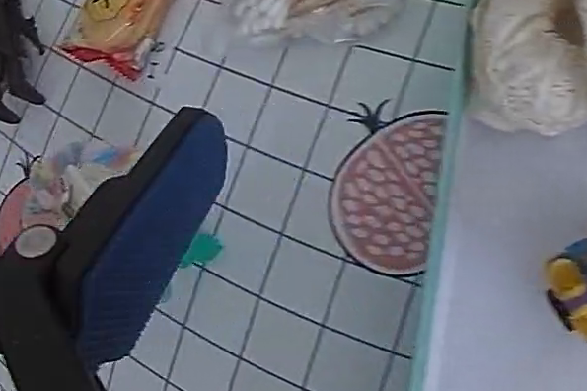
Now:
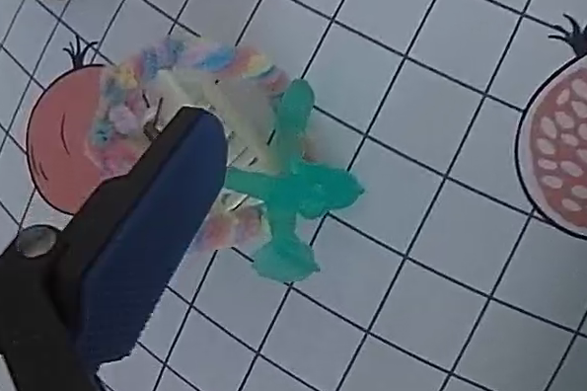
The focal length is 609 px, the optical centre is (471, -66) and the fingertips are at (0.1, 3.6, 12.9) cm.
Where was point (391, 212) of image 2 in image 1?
[245, 264]
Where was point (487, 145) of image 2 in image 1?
[309, 208]
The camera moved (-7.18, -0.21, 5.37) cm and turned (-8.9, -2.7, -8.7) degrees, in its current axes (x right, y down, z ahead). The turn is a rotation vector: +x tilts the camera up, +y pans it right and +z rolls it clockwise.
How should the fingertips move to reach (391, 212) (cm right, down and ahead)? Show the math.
Match in image 1: (245, 264)
Lens distortion: too large to triangulate
Depth by eye ≈ 17.4 cm
Right of the camera ≈ -2.5 cm
Down from the camera ≈ 8.6 cm
Offset = (right, down, depth) − fingertips = (-2.5, 8.6, 17.4) − (0.1, 3.6, 12.9) = (-2.6, 5.0, 4.5) cm
If I closed now, would that point be between the fingertips? no
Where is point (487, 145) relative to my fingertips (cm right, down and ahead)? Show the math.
Match in image 1: (309, 208)
Lens distortion: too large to triangulate
Depth by eye ≈ 18.0 cm
Right of the camera ≈ 0.5 cm
Down from the camera ≈ 6.5 cm
Offset = (right, down, depth) − fingertips = (0.5, 6.5, 18.0) − (0.1, 3.6, 12.9) = (0.4, 2.9, 5.1) cm
If I closed now, would that point be between the fingertips? no
